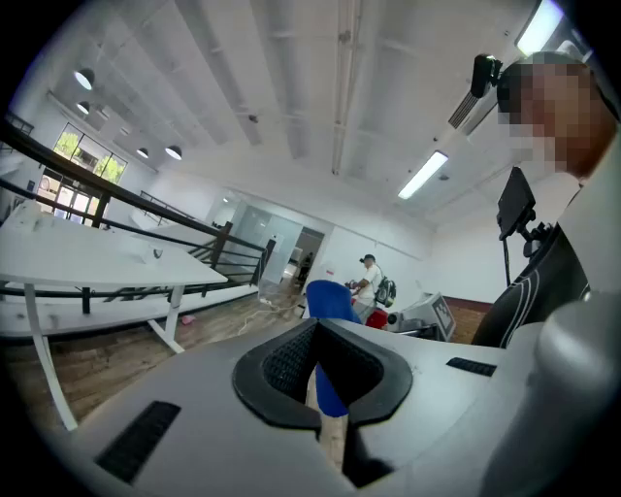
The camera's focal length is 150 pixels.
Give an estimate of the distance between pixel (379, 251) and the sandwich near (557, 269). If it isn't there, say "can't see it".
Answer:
can't see it
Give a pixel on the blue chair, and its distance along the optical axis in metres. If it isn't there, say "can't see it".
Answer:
(327, 299), 0.16 meters
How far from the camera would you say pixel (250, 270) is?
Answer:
3.85 meters
